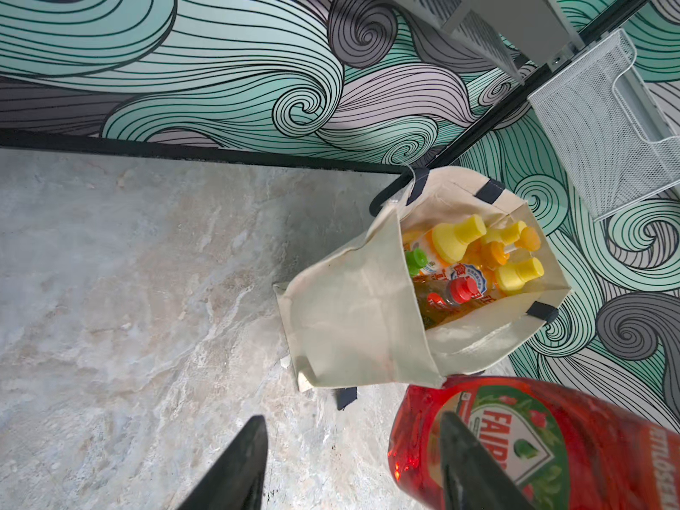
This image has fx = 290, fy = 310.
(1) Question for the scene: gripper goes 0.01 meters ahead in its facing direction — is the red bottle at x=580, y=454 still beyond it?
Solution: yep
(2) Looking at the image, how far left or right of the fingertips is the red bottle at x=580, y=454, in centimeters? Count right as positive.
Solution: +11.7
